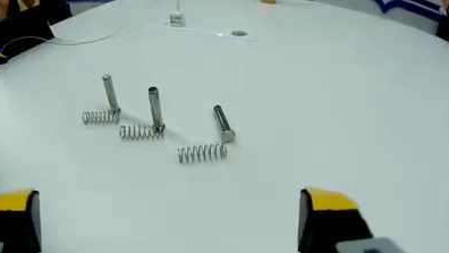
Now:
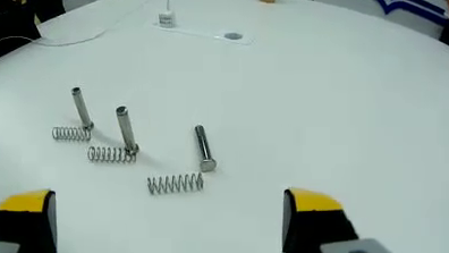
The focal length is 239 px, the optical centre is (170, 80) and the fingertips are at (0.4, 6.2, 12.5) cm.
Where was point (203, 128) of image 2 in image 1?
[221, 108]
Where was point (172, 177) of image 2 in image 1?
[199, 147]
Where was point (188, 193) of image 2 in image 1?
[213, 162]
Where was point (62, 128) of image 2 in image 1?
[92, 113]
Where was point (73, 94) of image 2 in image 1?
[103, 81]
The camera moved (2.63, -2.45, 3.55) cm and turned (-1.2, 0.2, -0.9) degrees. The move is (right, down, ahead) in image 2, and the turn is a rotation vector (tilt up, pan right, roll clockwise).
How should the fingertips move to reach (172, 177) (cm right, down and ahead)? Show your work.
Match in image 1: (199, 147)
Lens distortion: too large to triangulate
Estimated depth ~ 21.3 cm
Right of the camera ~ 0.2 cm
Down from the camera ~ 9.1 cm
Offset = (right, down, depth) - fingertips = (0.2, 9.1, 21.3) - (0.4, 6.2, 12.5) = (-0.2, 2.9, 8.8) cm
Between the fingers? no
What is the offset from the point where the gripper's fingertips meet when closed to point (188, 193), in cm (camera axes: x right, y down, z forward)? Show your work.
Match in image 1: (213, 162)
Lens distortion: too large to triangulate
Estimated depth ~ 20.4 cm
Right of the camera ~ 1.7 cm
Down from the camera ~ 10.4 cm
Offset = (right, down, depth) - fingertips = (1.7, 10.4, 20.4) - (0.4, 6.2, 12.5) = (1.3, 4.2, 7.9) cm
Between the fingers? no
